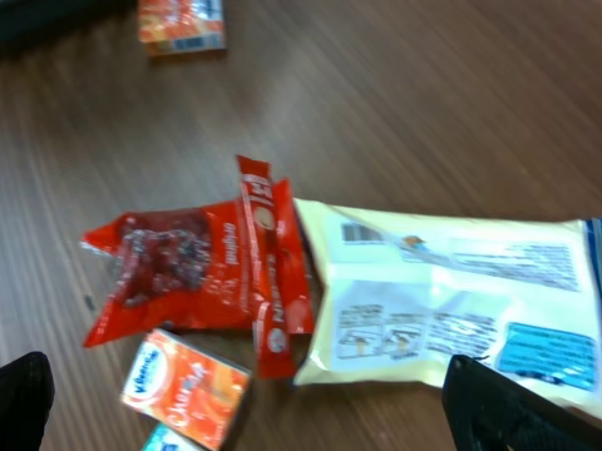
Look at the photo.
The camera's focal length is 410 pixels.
Operator: In image pixel coordinates, with x growing rightward, does the white pouch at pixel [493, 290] have a smaller x value than the barcode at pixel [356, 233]?
Robot: no
Operator: If objects are stored in an array ordered by image column, with index 0 at the left, which gets the last index: the barcode or the white pouch?
Robot: the white pouch
